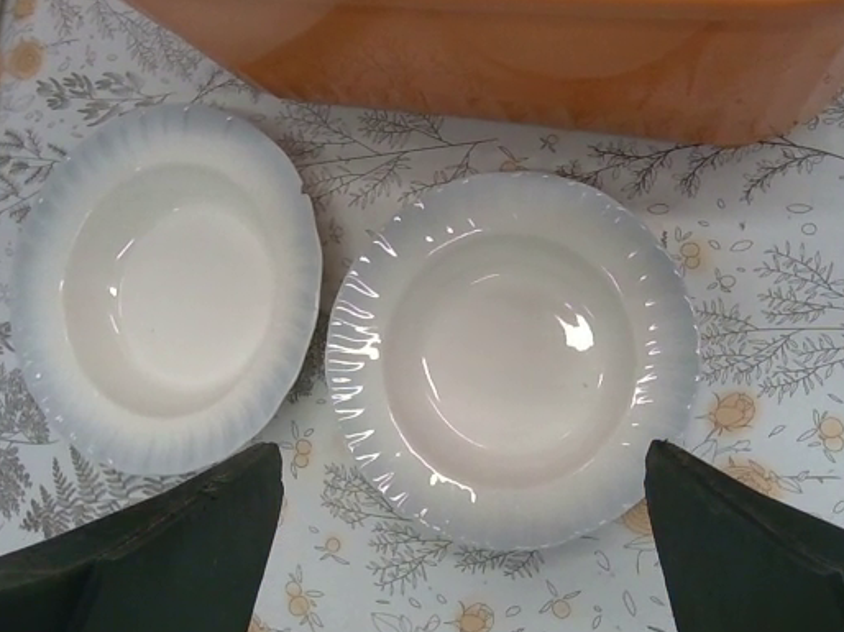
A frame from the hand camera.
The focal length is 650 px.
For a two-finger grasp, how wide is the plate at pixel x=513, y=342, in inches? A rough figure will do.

7

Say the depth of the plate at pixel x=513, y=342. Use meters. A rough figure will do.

0.34

